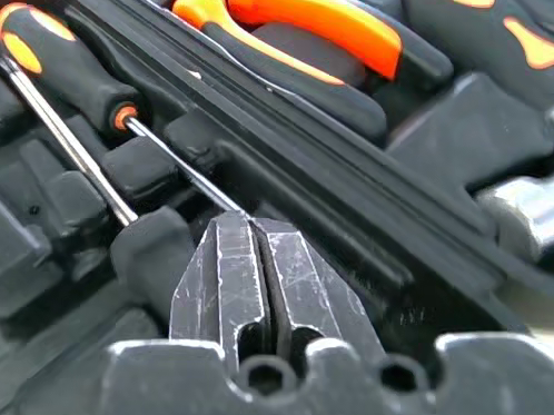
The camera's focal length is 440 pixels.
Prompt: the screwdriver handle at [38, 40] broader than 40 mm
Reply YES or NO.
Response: NO

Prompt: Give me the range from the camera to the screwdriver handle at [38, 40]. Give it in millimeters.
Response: 168 mm

